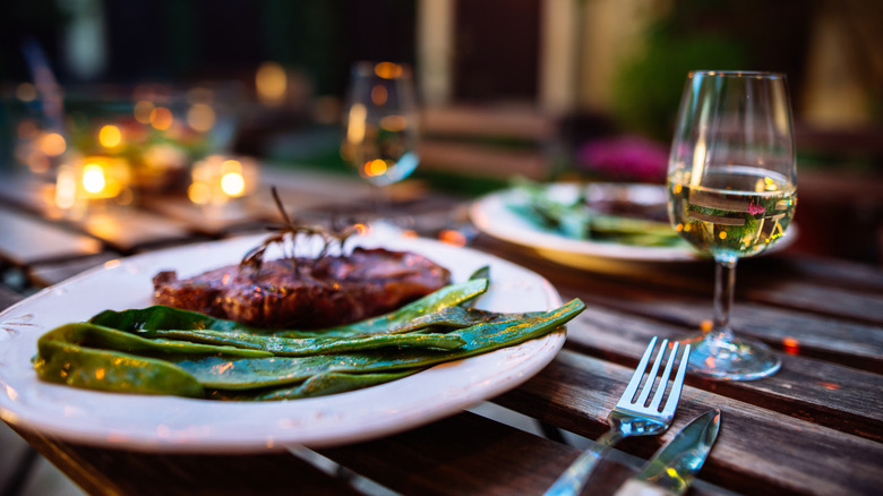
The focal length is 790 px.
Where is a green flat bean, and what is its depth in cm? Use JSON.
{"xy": [371, 360], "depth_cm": 37.8}
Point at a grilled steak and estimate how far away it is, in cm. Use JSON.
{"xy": [307, 289], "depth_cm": 43.5}
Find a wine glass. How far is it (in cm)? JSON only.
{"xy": [731, 196], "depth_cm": 42.7}
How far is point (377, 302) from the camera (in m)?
0.465
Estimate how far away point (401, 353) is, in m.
0.384
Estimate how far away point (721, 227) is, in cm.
43.0
